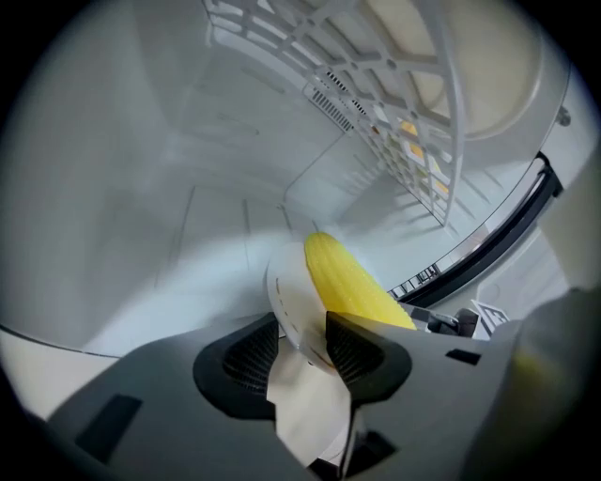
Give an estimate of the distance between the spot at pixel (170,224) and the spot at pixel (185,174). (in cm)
Roughly 7.7cm.

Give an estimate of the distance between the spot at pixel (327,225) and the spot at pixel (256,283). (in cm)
Roughly 19.8cm.

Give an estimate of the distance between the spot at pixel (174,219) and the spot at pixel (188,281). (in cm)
Roughly 5.6cm.

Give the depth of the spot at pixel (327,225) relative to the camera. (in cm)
It's roughly 27.9cm from the lens.

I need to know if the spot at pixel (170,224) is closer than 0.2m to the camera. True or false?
True.

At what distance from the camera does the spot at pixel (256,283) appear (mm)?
I'd say 116mm.

